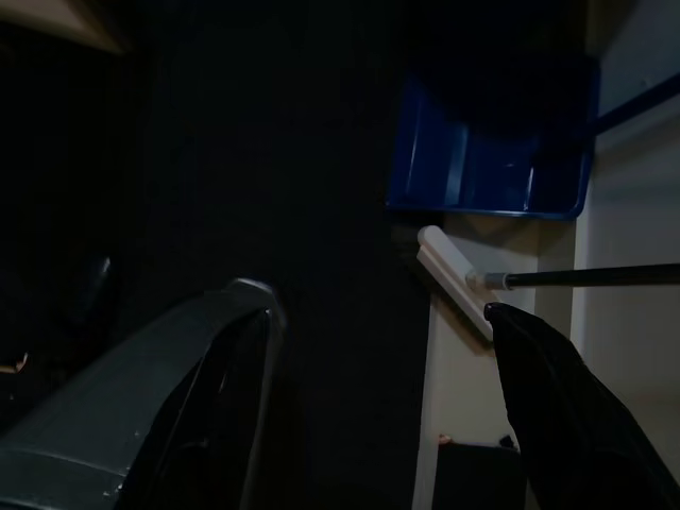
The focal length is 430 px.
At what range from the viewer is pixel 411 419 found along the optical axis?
0.743 meters

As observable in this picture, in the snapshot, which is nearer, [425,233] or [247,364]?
[247,364]

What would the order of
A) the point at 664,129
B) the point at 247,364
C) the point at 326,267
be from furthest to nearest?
the point at 326,267, the point at 664,129, the point at 247,364

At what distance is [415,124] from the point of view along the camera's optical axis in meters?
0.776

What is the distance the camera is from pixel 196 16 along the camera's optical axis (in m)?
0.740

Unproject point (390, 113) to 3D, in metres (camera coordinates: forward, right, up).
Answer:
(0.785, 0.091, 0.249)

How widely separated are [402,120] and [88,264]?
579 millimetres

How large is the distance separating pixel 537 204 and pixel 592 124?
0.552 feet

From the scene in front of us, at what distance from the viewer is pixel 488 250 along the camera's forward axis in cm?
79.9

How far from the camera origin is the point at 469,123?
0.802 meters

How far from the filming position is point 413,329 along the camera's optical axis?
2.483 feet

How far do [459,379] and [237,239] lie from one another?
45.8 cm

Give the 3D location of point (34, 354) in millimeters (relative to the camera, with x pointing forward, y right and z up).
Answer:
(647, -461, -157)

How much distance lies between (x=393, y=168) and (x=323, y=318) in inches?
11.48

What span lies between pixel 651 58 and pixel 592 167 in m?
0.163

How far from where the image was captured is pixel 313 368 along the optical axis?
72.0cm

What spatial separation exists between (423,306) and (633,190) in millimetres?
359

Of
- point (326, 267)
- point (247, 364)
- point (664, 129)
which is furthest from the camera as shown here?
point (326, 267)

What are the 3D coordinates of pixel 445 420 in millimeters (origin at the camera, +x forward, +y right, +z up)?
(754, 184, -298)

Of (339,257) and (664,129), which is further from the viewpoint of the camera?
(339,257)

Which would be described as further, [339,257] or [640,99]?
[339,257]

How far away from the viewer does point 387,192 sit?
2.520ft

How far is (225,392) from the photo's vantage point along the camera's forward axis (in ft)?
0.255
